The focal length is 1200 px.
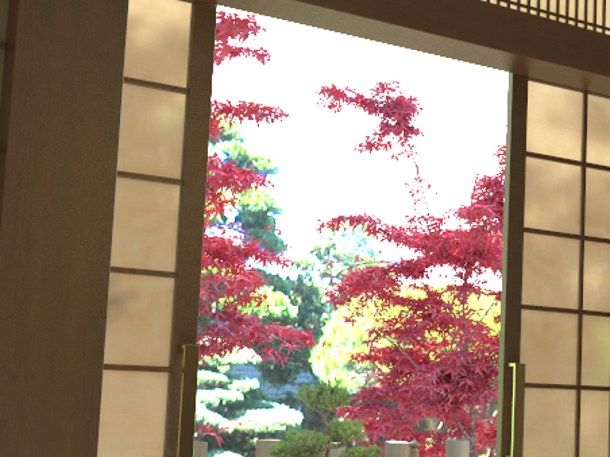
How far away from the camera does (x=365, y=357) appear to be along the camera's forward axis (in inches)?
331

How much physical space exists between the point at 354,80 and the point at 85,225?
7.77 m

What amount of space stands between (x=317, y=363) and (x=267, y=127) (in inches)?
80.4

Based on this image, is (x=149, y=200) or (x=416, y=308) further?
(x=416, y=308)

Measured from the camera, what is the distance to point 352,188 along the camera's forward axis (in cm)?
1042

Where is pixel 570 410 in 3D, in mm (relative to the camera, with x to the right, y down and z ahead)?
(865, 597, 3836)

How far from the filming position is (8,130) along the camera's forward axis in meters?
2.87

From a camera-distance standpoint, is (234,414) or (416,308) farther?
(234,414)

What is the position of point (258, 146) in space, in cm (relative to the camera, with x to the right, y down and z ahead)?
(-38, -69, 1023)

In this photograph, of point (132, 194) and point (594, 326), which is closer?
point (132, 194)

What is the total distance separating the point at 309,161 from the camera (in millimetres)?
10343

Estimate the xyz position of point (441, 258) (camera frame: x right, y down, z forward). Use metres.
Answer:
(0.90, 0.20, 7.85)

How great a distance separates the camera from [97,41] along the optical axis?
2990 millimetres

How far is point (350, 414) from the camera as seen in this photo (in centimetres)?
766

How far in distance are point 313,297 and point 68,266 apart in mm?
7350

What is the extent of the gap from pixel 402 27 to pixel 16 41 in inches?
42.9

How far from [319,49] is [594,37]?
682 cm

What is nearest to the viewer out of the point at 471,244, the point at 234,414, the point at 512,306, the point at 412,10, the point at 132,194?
the point at 132,194

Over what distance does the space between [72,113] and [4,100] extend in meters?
0.15

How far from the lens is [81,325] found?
290 cm

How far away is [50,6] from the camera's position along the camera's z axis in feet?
9.67

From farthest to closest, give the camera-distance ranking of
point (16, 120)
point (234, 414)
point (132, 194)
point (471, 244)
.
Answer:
point (234, 414) → point (471, 244) → point (132, 194) → point (16, 120)

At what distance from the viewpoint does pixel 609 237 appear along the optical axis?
3.99 m
